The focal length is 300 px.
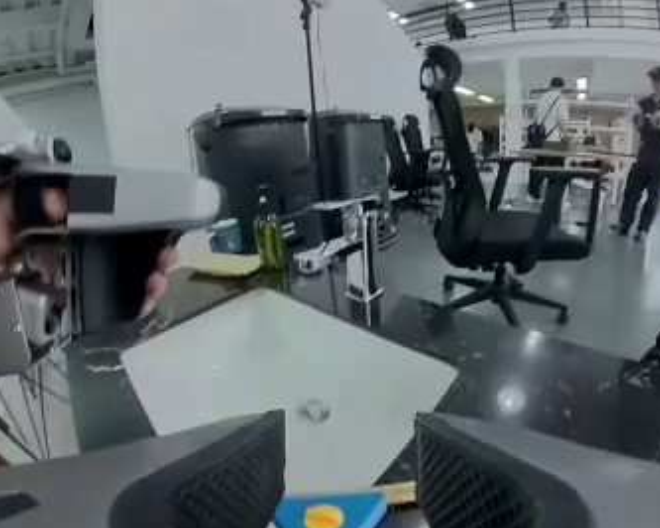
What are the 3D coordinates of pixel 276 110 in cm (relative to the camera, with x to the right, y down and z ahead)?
(-26.5, -75.2, 137.6)

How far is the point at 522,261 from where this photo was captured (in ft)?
3.09

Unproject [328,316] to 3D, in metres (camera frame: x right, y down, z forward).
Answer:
(-0.003, 0.086, 0.484)

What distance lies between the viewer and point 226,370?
387mm

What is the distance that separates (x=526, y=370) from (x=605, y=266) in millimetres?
2143

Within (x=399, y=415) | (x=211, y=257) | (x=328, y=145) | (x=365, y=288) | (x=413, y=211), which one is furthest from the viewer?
(x=413, y=211)

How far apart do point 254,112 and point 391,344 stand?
4.339 ft

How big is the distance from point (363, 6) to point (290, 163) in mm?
2535

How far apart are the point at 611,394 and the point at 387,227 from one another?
2.16 m

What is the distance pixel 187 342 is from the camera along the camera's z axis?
44.8 centimetres

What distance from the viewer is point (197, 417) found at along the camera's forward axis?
307mm

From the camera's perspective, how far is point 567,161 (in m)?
1.76

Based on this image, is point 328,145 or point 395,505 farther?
point 328,145

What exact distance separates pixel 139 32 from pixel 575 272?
2.54 m

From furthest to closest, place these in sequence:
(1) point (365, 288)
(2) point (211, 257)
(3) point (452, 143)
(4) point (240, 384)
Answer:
(3) point (452, 143) → (2) point (211, 257) → (1) point (365, 288) → (4) point (240, 384)

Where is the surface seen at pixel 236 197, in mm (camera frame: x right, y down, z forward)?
(-458, -328, 1430)

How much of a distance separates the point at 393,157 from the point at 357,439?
3.02 meters

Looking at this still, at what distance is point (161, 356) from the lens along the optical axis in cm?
41.4

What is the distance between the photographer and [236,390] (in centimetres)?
34.9

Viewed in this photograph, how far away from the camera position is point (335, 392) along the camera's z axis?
1.098 feet

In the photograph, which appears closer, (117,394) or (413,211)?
(117,394)

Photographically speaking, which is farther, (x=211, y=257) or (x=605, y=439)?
(x=211, y=257)

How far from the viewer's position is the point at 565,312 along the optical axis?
116.7 cm
